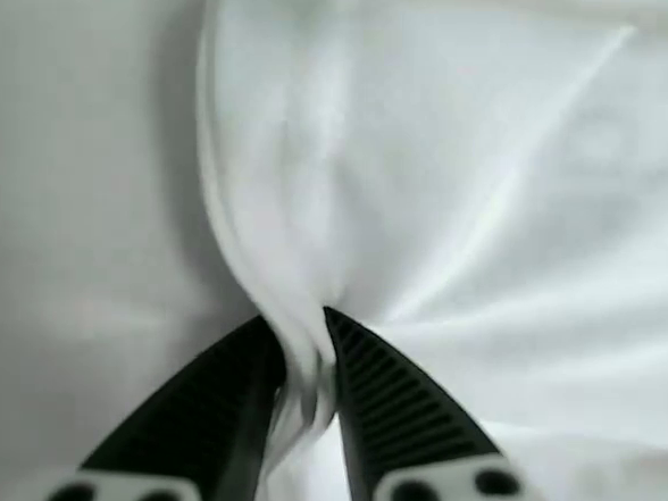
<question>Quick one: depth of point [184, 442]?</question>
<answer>About 8.6 centimetres.</answer>
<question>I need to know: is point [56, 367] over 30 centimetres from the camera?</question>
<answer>No.</answer>
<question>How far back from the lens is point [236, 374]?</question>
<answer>About 10.5 centimetres.</answer>
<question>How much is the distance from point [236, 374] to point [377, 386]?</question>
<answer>About 2.9 centimetres.</answer>
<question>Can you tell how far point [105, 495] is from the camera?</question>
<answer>About 7.3 centimetres.</answer>
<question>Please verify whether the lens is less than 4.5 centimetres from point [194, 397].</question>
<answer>No.</answer>
